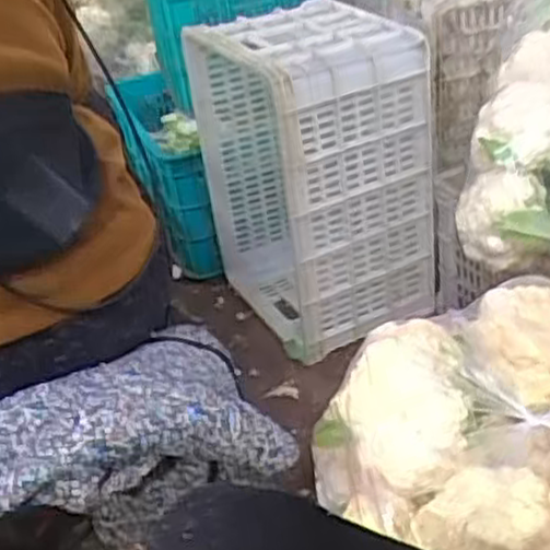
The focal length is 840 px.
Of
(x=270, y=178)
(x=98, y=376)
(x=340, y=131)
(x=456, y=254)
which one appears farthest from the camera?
(x=270, y=178)

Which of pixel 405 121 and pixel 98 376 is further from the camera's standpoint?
pixel 405 121

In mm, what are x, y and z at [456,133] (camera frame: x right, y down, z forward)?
(316, -246, 1460)

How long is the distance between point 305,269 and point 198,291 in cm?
44.1

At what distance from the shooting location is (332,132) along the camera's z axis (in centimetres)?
121.1

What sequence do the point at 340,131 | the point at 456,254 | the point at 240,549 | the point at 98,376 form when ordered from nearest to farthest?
the point at 240,549, the point at 98,376, the point at 340,131, the point at 456,254

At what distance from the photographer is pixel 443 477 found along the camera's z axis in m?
0.756

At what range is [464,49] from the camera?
4.600 ft

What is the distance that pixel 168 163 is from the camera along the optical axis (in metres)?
1.573

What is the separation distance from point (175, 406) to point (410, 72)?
679 millimetres

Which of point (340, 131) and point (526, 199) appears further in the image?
point (340, 131)

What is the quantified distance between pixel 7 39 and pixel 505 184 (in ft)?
2.100

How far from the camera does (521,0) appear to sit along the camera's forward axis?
51.85 inches

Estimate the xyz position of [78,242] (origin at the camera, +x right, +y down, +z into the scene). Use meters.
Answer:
(-0.183, -0.030, 0.797)

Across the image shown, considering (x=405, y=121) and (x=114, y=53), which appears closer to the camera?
(x=405, y=121)

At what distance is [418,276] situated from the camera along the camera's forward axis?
142.0 centimetres

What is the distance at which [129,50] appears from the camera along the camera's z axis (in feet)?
7.711

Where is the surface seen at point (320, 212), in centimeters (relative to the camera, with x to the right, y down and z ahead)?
(7.0, -9.4, 127.2)

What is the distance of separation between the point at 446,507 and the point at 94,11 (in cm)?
200.8

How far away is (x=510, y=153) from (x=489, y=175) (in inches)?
1.54

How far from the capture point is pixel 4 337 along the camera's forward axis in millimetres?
783

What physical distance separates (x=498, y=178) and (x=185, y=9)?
0.835 metres

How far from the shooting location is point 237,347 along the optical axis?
151.4 cm
